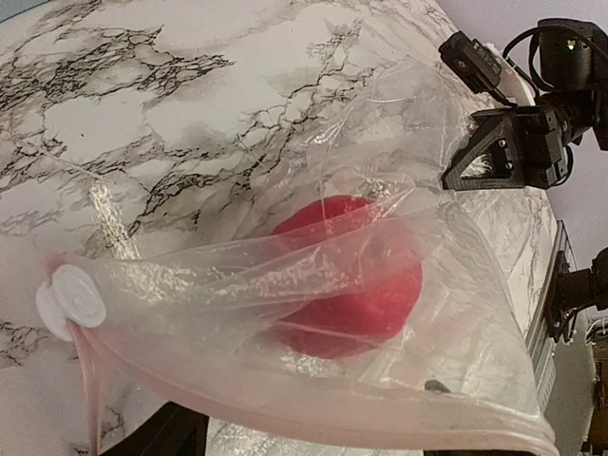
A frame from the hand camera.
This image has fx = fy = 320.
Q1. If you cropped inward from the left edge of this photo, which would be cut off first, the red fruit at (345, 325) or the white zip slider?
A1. the white zip slider

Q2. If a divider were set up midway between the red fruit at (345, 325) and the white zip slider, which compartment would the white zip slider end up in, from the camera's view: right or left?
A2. left

